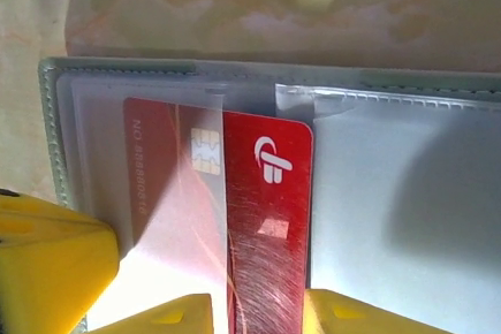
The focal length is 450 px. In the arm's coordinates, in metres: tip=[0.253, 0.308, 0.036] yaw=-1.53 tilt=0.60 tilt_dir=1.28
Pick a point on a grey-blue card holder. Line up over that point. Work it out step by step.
Grey-blue card holder: pixel (454, 229)
Where the gripper would land: (292, 279)
Offset right in the picture ≈ 0.034 m
Offset up in the picture ≈ 0.020 m
Picture right, in the arm's axes = (cos(yaw), sin(yaw)) = (cos(-1.53), sin(-1.53)) = (0.041, -0.999)
Picture up, in the arm's axes = (-sin(yaw), cos(yaw)) = (0.999, 0.041)
Move = offset right · picture right + offset up · picture up = 0.034 · (0.041, -0.999) + 0.020 · (0.999, 0.041) = (0.021, -0.033) m
Goal = tip + move = (0.253, 0.308) + (0.021, -0.033) = (0.274, 0.275) m
Length of the move = √(0.021² + (-0.033)²) = 0.039 m
Already lined up (within 0.02 m)? 0.039 ≥ 0.02, so no
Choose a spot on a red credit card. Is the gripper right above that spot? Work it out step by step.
Red credit card: pixel (270, 242)
Where the gripper would land: (292, 279)
Offset right in the picture ≈ -0.006 m
Offset up in the picture ≈ 0.008 m
Picture right, in the arm's axes = (cos(yaw), sin(yaw)) = (cos(-1.53), sin(-1.53)) = (0.041, -0.999)
Picture up, in the arm's axes = (-sin(yaw), cos(yaw)) = (0.999, 0.041)
Move = offset right · picture right + offset up · picture up = -0.006 · (0.041, -0.999) + 0.008 · (0.999, 0.041) = (0.008, 0.006) m
Goal = tip + move = (0.253, 0.308) + (0.008, 0.006) = (0.261, 0.314) m
Length of the move = √(0.008² + 0.006²) = 0.010 m
Lined up (within 0.02 m)? 0.010 < 0.02, so yes
